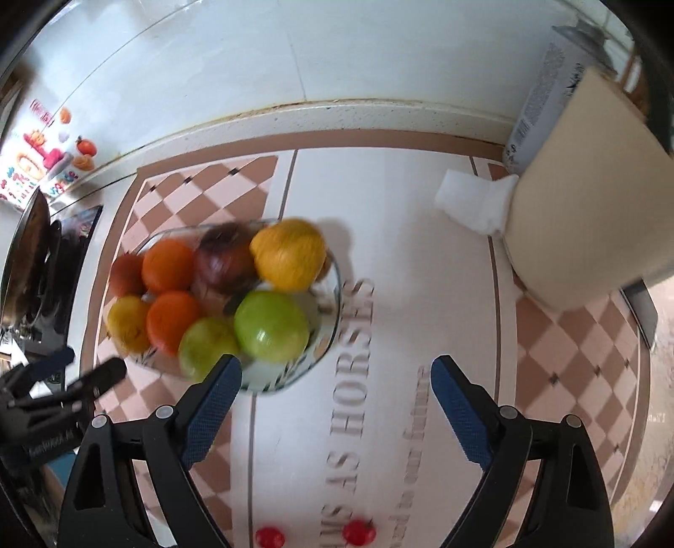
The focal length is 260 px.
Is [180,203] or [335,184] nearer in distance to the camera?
[335,184]

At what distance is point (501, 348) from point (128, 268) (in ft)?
1.271

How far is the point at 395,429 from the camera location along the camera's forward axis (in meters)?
0.196

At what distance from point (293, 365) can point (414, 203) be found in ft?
0.657

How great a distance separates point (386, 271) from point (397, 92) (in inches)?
8.74

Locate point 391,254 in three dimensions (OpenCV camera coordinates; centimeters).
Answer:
(5.4, -3.0, 24.4)

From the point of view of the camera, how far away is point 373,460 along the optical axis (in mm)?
190

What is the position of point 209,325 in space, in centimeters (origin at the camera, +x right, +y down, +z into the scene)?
(-9.5, 3.0, 17.8)

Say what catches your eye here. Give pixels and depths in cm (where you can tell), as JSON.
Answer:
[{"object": "bowl", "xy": [333, 333], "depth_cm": 19.9}, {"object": "dark pan", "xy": [30, 261]}, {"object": "can", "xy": [539, 97]}, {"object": "beige board", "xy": [577, 202]}, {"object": "green apple", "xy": [272, 327], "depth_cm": 18.0}, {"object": "white sponge", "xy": [476, 202], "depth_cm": 23.7}]

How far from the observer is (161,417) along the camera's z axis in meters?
0.063

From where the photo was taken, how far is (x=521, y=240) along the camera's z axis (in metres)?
0.194

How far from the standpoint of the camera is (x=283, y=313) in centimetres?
18.5

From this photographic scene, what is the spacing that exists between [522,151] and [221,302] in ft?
1.228

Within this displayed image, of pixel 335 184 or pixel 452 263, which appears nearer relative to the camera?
pixel 452 263

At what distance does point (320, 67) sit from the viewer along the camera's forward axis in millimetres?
218

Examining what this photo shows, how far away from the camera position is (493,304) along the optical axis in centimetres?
21.6

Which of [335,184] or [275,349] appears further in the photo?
[335,184]

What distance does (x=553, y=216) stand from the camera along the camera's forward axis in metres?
0.146
